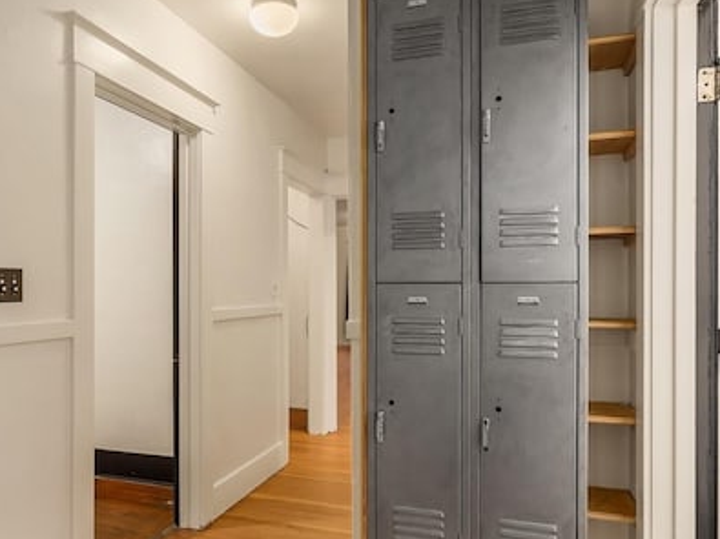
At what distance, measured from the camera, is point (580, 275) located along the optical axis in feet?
5.94

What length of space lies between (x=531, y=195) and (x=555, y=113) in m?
0.25

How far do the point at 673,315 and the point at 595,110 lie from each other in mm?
747

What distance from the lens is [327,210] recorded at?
4.89 m

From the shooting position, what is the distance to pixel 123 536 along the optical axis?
2.80 meters

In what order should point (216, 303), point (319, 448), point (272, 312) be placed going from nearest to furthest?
1. point (216, 303)
2. point (272, 312)
3. point (319, 448)

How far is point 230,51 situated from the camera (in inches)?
127

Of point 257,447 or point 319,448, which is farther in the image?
point 319,448

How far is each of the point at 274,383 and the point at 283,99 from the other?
6.33ft

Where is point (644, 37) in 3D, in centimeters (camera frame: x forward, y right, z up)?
(178, 81, 66)

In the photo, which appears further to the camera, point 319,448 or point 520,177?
point 319,448

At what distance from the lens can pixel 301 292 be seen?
565cm

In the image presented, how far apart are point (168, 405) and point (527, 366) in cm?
255

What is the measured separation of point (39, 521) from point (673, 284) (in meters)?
2.15

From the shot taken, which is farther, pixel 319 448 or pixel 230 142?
pixel 319 448

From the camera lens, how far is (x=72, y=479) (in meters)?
2.06

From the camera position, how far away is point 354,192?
85.3 inches

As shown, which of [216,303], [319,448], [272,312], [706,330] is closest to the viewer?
[706,330]

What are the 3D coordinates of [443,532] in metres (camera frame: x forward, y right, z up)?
(1.89, 0.27, -0.85)

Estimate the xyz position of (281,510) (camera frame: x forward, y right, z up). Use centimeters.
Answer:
(322, -45, -136)

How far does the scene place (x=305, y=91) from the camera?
3862mm

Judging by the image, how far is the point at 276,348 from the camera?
3881 mm

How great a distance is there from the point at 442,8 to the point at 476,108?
0.35 meters
